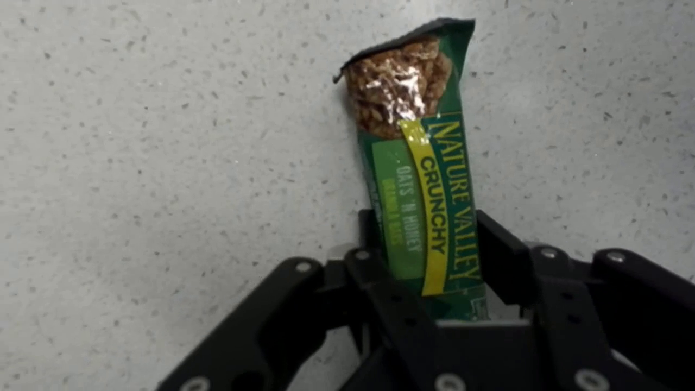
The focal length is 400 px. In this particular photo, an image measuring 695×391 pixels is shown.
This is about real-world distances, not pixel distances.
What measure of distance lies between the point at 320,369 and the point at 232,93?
0.425 feet

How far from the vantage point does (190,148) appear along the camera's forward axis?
6.82 inches

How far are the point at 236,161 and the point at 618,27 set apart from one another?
0.166 meters

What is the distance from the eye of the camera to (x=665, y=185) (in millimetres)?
164

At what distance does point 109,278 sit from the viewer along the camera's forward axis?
181 mm

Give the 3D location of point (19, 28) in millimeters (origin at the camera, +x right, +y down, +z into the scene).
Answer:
(-144, -71, 173)

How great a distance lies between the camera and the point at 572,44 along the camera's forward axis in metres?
0.160

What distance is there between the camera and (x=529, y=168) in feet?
0.545

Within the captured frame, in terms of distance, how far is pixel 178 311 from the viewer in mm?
181

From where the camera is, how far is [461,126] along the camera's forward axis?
0.142 m

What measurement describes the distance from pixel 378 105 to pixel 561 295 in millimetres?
83

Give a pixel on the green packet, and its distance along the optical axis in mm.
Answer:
(402, 179), 143 mm

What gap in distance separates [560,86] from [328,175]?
0.102 m

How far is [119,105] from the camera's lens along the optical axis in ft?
0.568

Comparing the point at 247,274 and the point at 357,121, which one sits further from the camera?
the point at 247,274

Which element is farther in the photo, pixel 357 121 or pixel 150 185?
pixel 150 185

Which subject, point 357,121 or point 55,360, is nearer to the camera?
point 357,121

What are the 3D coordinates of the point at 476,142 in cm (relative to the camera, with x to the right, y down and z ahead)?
(5.3, -2.1, 16.6)
